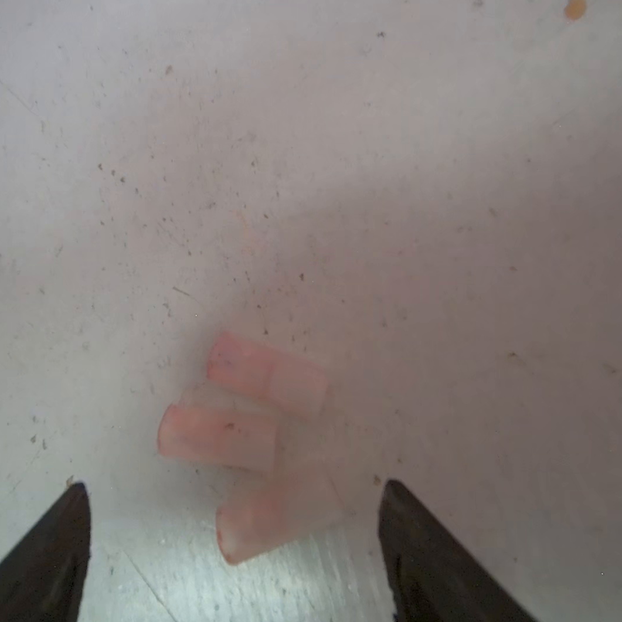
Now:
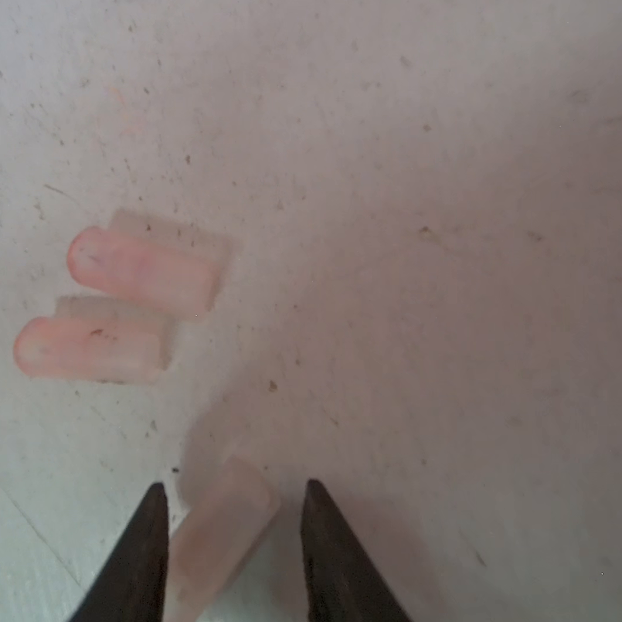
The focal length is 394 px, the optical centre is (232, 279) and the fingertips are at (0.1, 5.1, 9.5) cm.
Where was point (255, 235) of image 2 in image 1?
[361, 346]
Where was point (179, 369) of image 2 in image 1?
[292, 458]
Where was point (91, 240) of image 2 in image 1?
[226, 347]
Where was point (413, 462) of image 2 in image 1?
[505, 558]
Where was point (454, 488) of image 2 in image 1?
[543, 586]
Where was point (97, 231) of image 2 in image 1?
[229, 338]
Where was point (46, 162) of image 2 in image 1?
[174, 268]
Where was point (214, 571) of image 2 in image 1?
out of view
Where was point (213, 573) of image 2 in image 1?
out of view
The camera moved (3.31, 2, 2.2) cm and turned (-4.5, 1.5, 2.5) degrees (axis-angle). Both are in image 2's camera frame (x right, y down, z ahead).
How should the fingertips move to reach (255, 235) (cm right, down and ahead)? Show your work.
Match in image 1: (361, 346)
Lens distortion: small
Without the rotation = (361, 346) rotated by (4.5, -1.5, -2.5) degrees = (351, 309)
Parallax in x = 351 − 255 = 96 px
Pixels from centre = 351 − 232 = 119 px
Depth = (focal length × move right − pixels from centre × move ahead) ÷ parallax = (394 × 3.31 − 119 × 2.2) ÷ 96 = (1304.14 − 261.8) ÷ 96 = 1042.34 ÷ 96 = 10.9 cm
Right of the camera = (x − centre x) × depth ÷ focal length = (255 − 232) × 10.9 ÷ 394 = 0.6 cm
Down from the camera = (y − centre y) × depth ÷ focal length = (235 − 279) × 10.9 ÷ 394 = -1.2 cm
Offset = (right, down, depth) − fingertips = (0.6, -1.2, 10.9) − (0.1, 5.1, 9.5) = (0.5, -6.3, 1.4) cm
Between the fingers? no
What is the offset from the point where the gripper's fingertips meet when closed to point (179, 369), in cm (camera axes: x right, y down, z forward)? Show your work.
Match in image 1: (292, 458)
Lens distortion: small
Without the rotation = (292, 458) rotated by (4.5, -1.5, -2.5) degrees = (287, 419)
Parallax in x = 287 − 179 = 108 px
Pixels from centre = 287 − 232 = 55 px
Depth = (focal length × move right − pixels from centre × move ahead) ÷ parallax = (394 × 3.31 − 55 × 2.2) ÷ 108 = (1304.14 − 121) ÷ 108 = 1183.14 ÷ 108 = 11.0 cm
Right of the camera ≈ -1.4 cm
Down from the camera ≈ 2.3 cm
Offset = (right, down, depth) − fingertips = (-1.4, 2.3, 11.0) − (0.1, 5.1, 9.5) = (-1.5, -2.8, 1.5) cm
Between the fingers? no
